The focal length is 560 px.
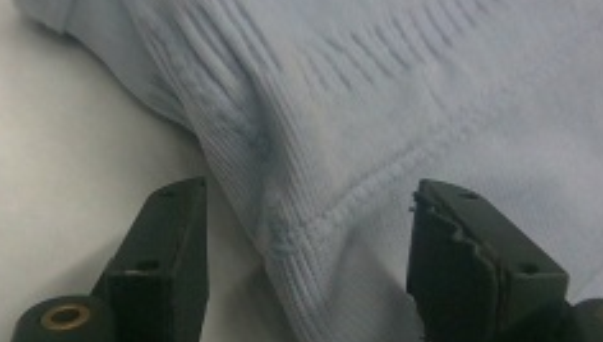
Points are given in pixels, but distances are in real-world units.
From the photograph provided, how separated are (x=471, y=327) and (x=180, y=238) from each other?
4.5cm

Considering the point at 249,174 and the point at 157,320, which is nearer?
the point at 157,320

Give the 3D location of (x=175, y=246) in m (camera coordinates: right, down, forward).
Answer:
(-0.018, 0.011, 0.079)

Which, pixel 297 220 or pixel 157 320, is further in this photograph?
pixel 297 220

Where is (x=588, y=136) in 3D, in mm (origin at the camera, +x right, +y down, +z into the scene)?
(93, -11, 188)

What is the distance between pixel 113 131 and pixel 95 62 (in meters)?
0.02

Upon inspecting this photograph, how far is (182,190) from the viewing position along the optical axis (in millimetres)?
98

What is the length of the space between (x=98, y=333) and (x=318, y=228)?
0.05 meters

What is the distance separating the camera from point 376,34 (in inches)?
6.56

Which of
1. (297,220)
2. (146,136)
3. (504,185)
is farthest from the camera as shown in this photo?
(504,185)

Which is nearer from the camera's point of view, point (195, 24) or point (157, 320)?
point (157, 320)

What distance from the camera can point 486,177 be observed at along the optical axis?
0.16 metres

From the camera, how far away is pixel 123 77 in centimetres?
14.0

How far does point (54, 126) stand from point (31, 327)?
0.08 metres

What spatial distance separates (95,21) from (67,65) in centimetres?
2.3

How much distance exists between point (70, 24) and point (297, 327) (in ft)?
0.31

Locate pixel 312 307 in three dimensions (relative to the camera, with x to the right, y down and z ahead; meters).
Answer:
(0.002, 0.025, 0.101)

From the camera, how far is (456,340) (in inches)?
3.44

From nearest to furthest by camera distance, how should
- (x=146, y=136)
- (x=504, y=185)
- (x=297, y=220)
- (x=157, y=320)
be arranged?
(x=157, y=320)
(x=297, y=220)
(x=146, y=136)
(x=504, y=185)

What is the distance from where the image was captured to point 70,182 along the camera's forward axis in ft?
0.41

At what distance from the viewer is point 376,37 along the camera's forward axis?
0.17m

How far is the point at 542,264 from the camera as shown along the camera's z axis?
0.256ft

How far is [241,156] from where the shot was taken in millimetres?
113
